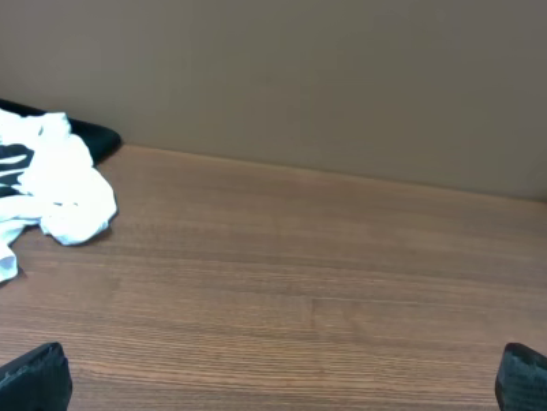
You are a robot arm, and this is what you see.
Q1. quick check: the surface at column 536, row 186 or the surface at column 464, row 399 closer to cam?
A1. Should be the surface at column 464, row 399.

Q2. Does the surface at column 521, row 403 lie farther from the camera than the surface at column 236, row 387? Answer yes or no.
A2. no

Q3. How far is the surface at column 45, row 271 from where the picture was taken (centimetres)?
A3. Estimated at 36.6cm.

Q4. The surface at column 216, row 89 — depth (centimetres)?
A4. Roughly 56.7cm.

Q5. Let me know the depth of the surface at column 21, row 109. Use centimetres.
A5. It's roughly 55.8cm from the lens.

